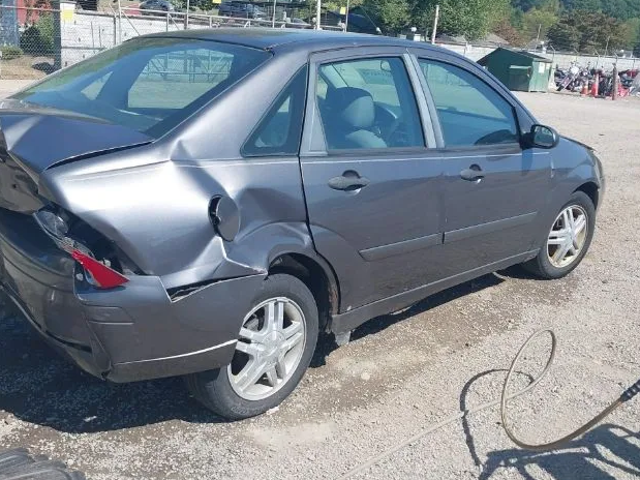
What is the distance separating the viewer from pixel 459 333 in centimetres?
469

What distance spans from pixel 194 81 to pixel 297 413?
1677mm

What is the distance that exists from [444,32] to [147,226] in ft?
204

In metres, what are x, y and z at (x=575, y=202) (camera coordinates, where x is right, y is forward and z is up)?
(1.91, 5.62, 0.28)

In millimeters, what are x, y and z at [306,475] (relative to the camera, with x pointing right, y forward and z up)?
(-57, 3121, -994)

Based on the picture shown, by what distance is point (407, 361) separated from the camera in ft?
14.0

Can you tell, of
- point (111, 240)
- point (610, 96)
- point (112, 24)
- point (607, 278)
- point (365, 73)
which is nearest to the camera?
point (111, 240)

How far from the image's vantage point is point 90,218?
2724mm

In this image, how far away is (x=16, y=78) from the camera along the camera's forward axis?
20.5 metres

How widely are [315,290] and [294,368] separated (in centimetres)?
41

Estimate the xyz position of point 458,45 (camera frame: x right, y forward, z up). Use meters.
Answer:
(6.97, 37.69, 9.82)

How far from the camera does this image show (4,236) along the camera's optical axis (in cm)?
321

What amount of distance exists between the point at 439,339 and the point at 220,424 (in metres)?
1.67

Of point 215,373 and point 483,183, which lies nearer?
point 215,373

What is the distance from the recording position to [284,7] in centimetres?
3708

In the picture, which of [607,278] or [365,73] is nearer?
[365,73]

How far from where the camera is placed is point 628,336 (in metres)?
4.81

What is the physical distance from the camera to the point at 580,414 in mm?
3774

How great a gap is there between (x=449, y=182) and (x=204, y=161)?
1.69 meters

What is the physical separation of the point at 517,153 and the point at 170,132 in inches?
102

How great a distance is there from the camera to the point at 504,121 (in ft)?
15.9

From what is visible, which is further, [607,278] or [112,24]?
[112,24]

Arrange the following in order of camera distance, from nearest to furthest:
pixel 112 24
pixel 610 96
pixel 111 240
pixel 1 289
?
pixel 111 240, pixel 1 289, pixel 112 24, pixel 610 96
